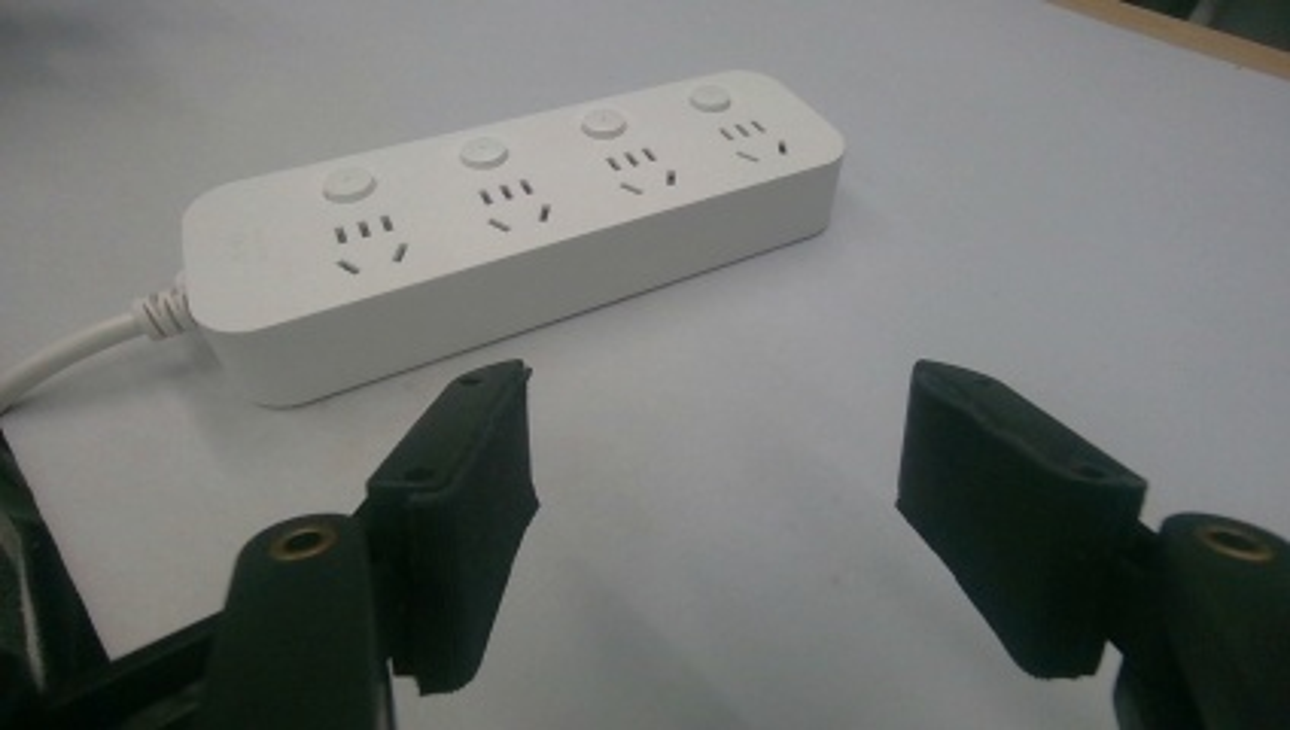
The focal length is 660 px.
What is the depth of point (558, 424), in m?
0.186
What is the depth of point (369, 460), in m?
0.176
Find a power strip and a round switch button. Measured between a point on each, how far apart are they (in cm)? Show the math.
Power strip: at (372, 260), depth ≈ 17.9 cm
Round switch button: at (351, 184), depth ≈ 19.8 cm
Offset in the image plane ≈ 2.9 cm
Depth offset = 19.8 − 17.9 = 1.9 cm
Straight-line distance = √(offset in the image plane² + depth offset²) = √(2.9² + 1.9²) = 3.5 cm
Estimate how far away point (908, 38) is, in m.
0.351
